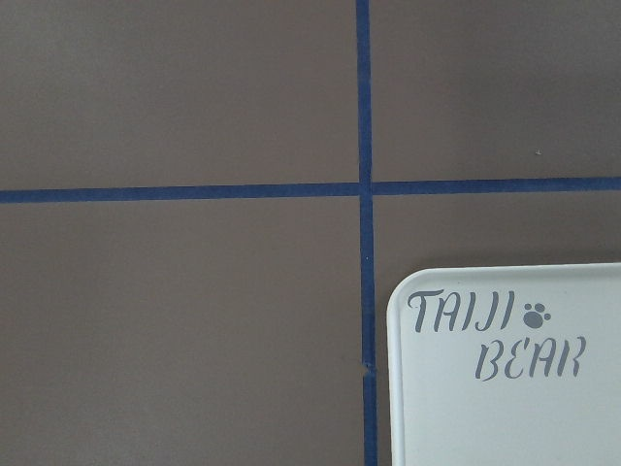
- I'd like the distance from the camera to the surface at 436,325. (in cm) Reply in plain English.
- It's about 33.5 cm away.
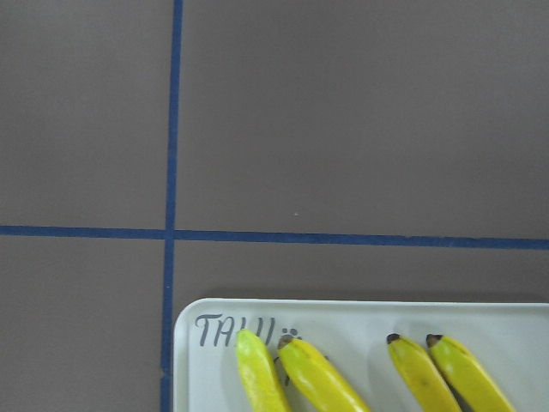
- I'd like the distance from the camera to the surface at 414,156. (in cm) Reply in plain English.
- It's about 39.0 cm away.
